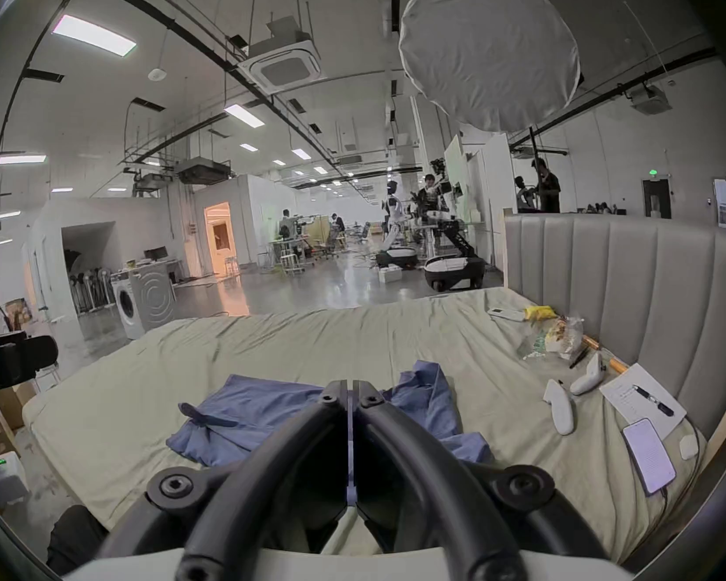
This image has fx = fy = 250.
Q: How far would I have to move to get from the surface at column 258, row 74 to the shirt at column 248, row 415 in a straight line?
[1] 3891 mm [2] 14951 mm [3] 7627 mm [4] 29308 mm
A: 1
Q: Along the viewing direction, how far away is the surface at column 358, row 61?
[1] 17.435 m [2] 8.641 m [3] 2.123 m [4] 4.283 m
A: 4
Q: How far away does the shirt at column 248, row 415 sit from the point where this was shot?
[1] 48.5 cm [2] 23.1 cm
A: 1
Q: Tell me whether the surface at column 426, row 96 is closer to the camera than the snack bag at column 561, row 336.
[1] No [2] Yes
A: 1
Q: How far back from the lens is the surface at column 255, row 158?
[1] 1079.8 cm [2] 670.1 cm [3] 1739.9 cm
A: 2
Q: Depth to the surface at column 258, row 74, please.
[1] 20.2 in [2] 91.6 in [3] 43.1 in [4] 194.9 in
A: 2
